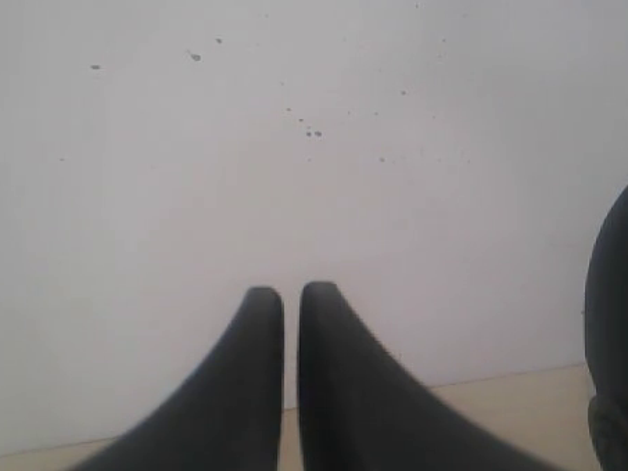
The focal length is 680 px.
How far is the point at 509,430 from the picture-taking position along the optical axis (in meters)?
0.75

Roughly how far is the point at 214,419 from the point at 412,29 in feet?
2.09

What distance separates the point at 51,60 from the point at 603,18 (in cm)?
54.1

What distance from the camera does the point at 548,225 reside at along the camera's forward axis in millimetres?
761

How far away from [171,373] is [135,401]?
0.170 feet

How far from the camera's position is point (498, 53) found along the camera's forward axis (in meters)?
0.68

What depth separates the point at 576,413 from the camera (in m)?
0.77

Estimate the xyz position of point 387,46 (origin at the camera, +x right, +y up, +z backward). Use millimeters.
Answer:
(73, 186, -663)

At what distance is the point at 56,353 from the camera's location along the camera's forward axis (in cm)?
73.7

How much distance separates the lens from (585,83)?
27.79 inches

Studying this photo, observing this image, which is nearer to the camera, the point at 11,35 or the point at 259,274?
the point at 11,35

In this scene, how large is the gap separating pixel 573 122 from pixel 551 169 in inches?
2.12

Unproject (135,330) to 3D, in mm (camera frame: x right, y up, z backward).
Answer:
(-192, -101, -739)

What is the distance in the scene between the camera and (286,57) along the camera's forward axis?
653mm

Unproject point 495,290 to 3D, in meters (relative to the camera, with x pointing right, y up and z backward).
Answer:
(0.203, -0.060, -0.782)

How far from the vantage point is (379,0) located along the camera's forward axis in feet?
2.12

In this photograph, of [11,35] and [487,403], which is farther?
[487,403]

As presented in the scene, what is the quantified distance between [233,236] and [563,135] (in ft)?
1.19

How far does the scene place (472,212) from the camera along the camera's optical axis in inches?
29.21

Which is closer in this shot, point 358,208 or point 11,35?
point 11,35

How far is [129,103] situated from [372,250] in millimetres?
295
